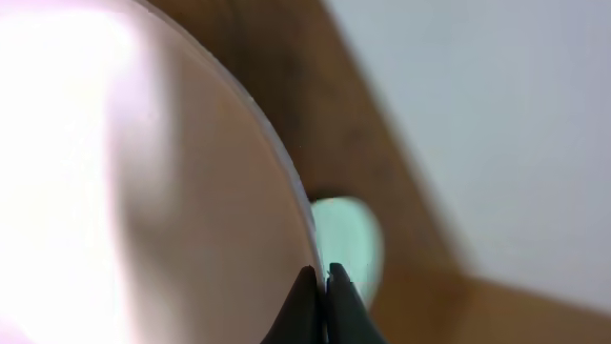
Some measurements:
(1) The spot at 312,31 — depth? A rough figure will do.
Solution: 43 centimeters.
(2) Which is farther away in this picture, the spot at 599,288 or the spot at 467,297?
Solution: The spot at 467,297.
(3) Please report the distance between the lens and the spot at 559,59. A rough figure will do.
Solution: 32 centimeters.
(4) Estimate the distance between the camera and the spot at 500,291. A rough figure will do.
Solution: 72 centimeters.
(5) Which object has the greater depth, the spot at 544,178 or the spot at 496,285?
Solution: The spot at 496,285.
